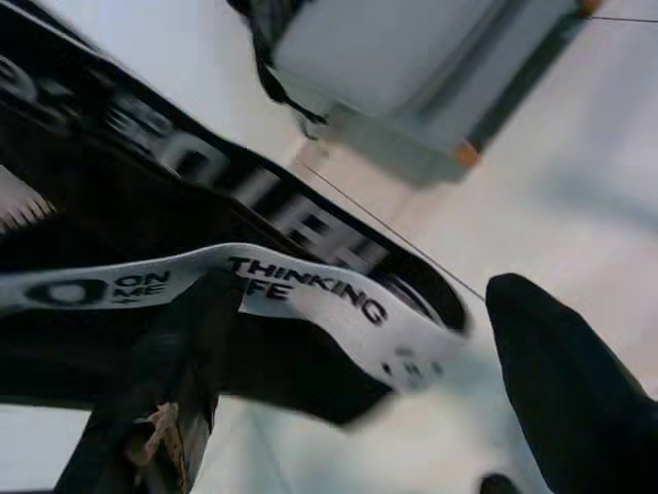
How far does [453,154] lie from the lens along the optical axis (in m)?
0.736

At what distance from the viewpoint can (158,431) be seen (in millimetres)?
65

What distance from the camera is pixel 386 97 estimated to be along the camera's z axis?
1.798 feet

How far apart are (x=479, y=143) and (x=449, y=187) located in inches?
3.95

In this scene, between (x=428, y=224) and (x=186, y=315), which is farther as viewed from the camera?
(x=428, y=224)

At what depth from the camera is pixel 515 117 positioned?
75.9 cm

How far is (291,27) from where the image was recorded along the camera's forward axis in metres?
0.728

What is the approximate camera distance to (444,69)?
0.578 m

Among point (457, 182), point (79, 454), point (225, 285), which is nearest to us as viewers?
point (79, 454)

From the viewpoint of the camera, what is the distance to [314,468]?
29.88 inches

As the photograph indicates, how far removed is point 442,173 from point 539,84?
0.753ft

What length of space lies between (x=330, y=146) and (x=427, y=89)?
48.0 centimetres

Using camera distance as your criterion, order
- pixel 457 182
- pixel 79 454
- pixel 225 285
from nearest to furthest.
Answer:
1. pixel 79 454
2. pixel 225 285
3. pixel 457 182

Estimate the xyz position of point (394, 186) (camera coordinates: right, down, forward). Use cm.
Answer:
(13.6, -11.3, 86.6)

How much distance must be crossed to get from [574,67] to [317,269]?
0.820m

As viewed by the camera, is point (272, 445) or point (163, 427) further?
point (272, 445)

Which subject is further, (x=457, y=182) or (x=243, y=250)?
(x=457, y=182)

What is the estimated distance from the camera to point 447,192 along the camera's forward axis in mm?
784

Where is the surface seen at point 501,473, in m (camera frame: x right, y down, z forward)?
(0.237, 0.318, 0.569)

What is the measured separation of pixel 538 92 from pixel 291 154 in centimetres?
56.5

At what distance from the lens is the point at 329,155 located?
103.4cm

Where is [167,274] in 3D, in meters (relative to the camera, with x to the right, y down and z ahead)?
(-0.042, 0.009, 0.109)
